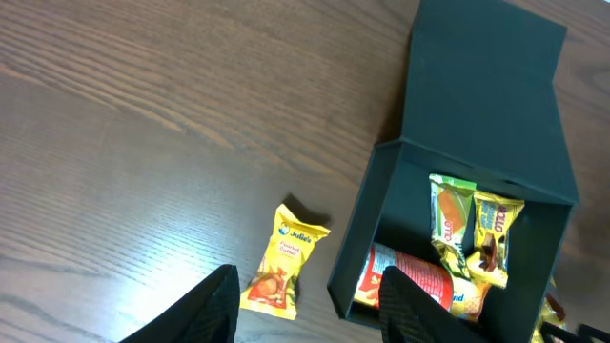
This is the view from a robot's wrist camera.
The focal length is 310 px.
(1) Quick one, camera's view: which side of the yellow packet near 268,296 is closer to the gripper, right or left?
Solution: Right.
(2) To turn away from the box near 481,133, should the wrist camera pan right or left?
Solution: Left.
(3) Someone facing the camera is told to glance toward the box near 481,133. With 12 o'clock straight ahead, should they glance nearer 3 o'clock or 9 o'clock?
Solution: 9 o'clock.
